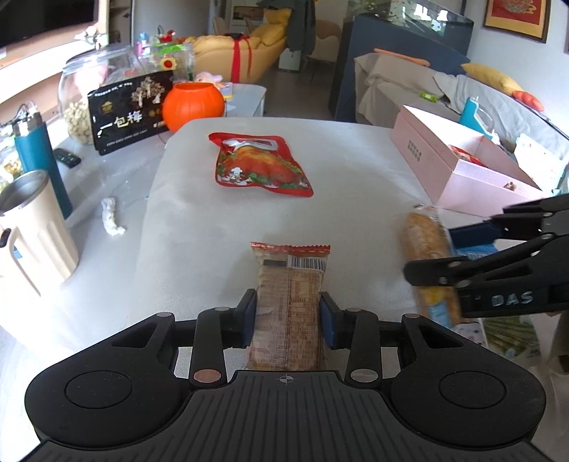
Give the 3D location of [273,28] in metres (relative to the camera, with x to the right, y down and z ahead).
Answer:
(-0.086, -1.452, 1.466)

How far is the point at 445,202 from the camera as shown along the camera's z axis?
0.886ft

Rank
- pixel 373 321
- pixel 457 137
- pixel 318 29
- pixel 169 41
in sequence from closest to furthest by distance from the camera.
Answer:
1. pixel 373 321
2. pixel 457 137
3. pixel 318 29
4. pixel 169 41

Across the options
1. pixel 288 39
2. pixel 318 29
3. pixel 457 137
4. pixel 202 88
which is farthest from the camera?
pixel 318 29

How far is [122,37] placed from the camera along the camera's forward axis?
5.381ft

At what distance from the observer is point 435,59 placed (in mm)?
1403

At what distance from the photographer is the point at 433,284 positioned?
0.143 m

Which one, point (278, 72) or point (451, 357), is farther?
point (278, 72)

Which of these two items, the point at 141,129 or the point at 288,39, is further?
the point at 288,39

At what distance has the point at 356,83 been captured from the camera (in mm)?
1634

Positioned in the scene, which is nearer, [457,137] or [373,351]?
[373,351]

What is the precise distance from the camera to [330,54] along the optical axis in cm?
240.1

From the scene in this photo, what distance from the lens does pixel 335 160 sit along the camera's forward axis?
32.3 cm

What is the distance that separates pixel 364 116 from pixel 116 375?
1785 millimetres

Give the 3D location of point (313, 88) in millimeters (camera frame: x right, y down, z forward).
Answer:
(321, -1677, 2714)

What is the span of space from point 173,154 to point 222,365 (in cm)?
30.4

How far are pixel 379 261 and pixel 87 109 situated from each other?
26.05 inches

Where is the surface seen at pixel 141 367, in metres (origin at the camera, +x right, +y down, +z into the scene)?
(-0.039, 0.036, 0.058)

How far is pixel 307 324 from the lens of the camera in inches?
5.00

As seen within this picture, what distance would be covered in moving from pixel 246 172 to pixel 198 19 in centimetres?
482.9

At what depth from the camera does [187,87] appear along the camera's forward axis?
553 mm

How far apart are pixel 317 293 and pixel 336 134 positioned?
1.043ft
